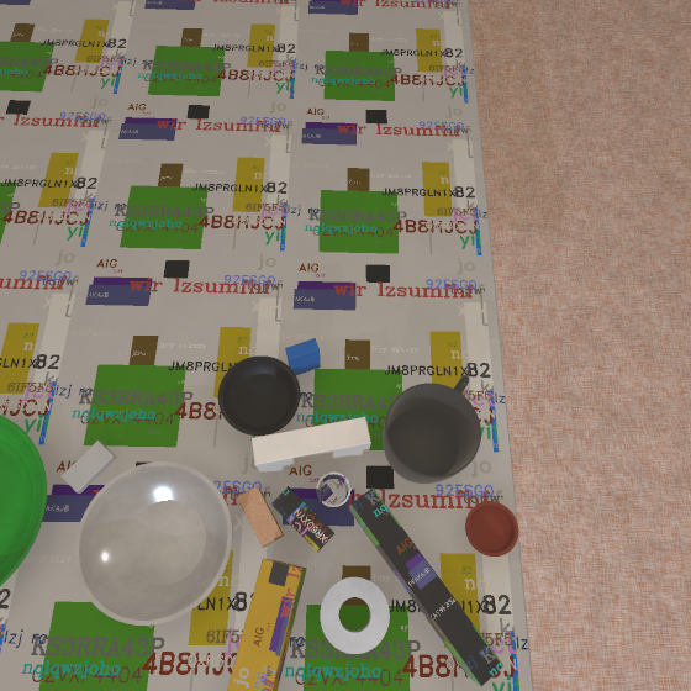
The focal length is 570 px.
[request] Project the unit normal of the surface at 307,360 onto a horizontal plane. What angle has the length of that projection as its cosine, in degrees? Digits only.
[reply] 0
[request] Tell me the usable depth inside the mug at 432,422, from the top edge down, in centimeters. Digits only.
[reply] 8
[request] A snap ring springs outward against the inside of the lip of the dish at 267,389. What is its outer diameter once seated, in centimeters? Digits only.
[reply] 9
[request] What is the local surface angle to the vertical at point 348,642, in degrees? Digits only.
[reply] 90
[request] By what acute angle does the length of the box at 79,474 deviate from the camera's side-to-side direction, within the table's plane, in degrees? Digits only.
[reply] 50
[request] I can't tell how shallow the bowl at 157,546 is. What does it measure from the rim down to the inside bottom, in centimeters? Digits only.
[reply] 4
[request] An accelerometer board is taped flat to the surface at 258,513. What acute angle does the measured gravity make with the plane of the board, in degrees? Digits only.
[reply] 90
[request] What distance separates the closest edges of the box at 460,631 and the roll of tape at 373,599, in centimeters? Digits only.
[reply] 2
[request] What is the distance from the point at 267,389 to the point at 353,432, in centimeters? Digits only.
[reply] 13
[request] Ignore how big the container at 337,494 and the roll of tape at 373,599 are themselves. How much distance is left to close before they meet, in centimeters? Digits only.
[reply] 7
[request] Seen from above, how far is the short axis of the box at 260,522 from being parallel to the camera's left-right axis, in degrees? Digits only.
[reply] 34
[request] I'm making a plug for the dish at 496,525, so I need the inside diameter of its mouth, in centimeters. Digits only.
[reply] 5
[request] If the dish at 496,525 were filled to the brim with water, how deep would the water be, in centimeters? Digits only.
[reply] 1
